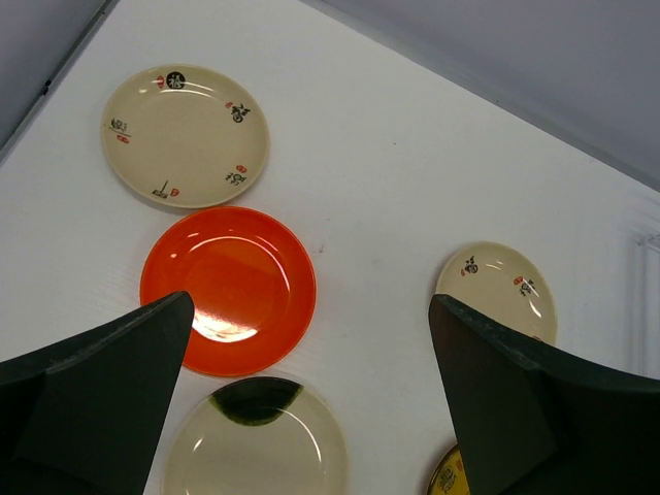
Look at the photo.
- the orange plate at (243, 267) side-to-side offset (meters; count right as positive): -0.072
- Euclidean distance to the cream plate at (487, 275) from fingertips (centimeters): 35.0
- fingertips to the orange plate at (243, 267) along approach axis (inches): 5.8
